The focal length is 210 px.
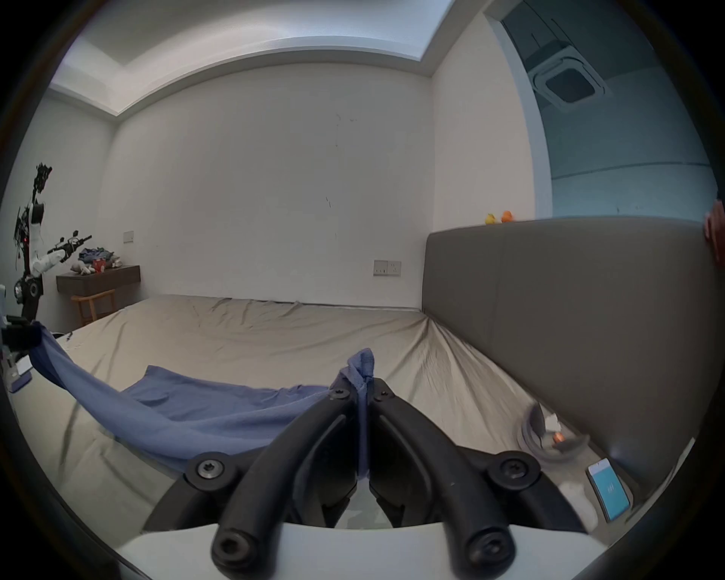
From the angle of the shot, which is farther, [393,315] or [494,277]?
[393,315]

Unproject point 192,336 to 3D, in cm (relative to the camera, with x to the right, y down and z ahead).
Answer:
(-69.1, 18.7, 68.0)

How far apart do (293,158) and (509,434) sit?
5.250ft

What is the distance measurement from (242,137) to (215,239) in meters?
0.729

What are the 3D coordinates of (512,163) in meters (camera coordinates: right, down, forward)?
(0.551, -0.466, 0.572)

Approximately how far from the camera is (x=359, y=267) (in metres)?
1.315

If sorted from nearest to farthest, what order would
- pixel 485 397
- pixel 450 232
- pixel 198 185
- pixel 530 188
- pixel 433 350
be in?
pixel 485 397 → pixel 530 188 → pixel 433 350 → pixel 450 232 → pixel 198 185

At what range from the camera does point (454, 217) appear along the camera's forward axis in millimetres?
1031

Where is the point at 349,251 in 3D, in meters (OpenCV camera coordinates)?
(-0.080, -0.238, 1.291)

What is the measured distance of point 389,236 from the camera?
1295 millimetres

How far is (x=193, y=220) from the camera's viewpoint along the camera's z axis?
1138mm

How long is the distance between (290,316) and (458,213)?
1016 mm

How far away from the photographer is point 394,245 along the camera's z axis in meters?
1.307

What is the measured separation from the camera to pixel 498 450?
290 millimetres

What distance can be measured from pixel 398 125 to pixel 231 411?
166.3cm

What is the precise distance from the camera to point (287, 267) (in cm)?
127.3

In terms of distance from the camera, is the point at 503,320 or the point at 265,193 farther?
the point at 265,193

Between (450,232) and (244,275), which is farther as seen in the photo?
(244,275)

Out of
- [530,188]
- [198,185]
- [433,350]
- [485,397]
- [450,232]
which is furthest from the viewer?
[198,185]

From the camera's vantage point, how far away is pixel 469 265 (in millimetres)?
801

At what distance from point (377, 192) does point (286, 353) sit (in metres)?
1.048

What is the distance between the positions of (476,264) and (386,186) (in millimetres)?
781

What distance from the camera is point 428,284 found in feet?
4.097
